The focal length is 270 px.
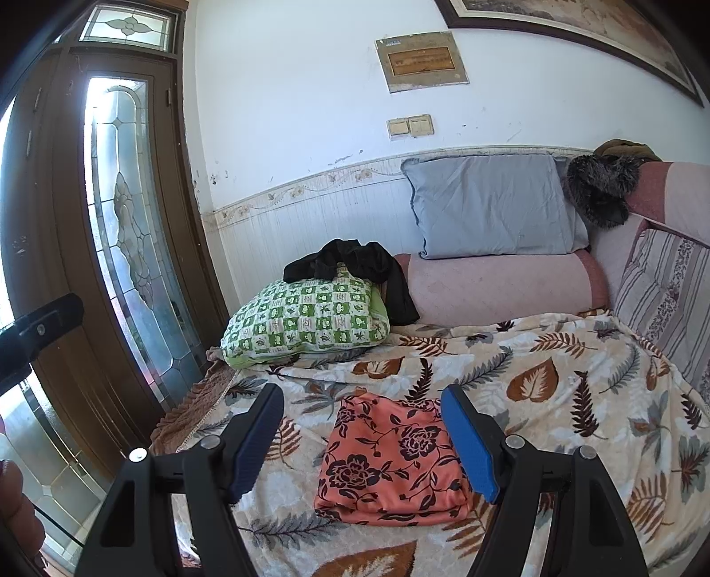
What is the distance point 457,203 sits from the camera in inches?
32.74

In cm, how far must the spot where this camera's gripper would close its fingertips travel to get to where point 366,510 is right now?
29.9

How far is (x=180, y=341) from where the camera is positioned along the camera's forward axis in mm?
1030

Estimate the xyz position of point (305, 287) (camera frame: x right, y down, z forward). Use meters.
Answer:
(-0.166, -0.078, 0.825)

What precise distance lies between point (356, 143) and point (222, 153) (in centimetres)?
70.5

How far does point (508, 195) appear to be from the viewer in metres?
0.78

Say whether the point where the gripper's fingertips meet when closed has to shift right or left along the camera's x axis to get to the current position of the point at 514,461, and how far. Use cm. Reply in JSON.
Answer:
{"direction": "right", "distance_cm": 4.7}

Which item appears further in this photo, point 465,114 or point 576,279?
point 465,114

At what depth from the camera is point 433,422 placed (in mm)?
431

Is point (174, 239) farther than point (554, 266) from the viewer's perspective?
Yes

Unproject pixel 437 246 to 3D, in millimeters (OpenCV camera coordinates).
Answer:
(264, -228, 887)

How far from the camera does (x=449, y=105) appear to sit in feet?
2.58

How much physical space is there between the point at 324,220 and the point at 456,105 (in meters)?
0.74

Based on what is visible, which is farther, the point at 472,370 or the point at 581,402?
the point at 472,370

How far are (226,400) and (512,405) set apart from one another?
2.374ft

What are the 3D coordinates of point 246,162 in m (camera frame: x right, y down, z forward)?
(-0.538, -0.714, 1.068)

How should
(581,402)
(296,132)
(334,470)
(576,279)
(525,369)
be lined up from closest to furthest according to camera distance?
1. (334,470)
2. (581,402)
3. (525,369)
4. (576,279)
5. (296,132)

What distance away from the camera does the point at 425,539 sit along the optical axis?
27.4 centimetres

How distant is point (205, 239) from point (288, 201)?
18.82 inches

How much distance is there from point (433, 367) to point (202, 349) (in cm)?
106.6

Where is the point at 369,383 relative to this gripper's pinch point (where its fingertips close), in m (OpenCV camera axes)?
(0.022, 0.135, 0.521)

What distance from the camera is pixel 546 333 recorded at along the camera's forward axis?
660 millimetres

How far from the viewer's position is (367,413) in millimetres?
507

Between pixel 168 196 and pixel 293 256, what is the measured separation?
695mm

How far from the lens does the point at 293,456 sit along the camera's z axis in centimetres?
46.8

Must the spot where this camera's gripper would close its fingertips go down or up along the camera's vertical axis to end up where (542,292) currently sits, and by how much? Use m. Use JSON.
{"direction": "up", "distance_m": 0.099}

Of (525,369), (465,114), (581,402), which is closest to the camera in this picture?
(581,402)
